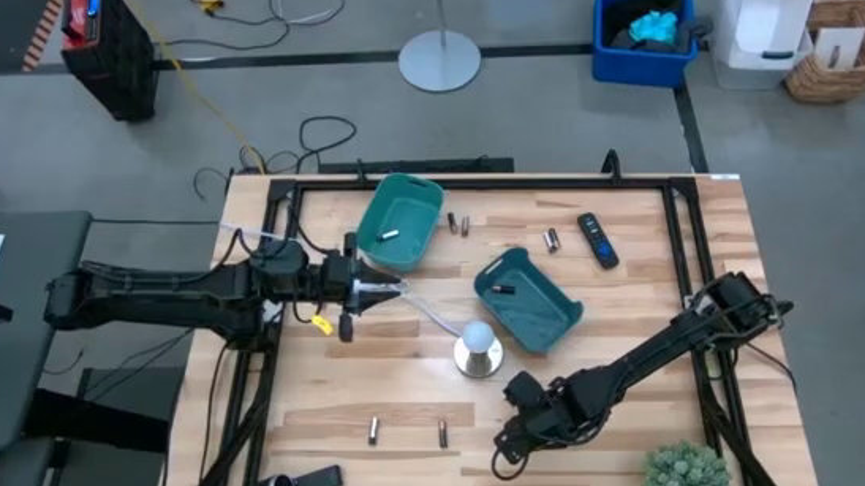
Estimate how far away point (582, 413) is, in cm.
73.5
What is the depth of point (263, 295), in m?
0.768
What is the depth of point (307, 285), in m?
0.808
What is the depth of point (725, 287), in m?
0.677
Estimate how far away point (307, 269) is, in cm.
82.2
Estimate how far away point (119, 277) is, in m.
0.736
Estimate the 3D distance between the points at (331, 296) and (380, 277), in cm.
8.8
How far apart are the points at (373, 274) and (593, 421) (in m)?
0.419
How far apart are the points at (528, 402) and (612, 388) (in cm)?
18.2
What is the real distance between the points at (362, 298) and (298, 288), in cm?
10.3
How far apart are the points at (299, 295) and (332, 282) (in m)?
0.083
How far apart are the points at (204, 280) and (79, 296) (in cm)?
18.0
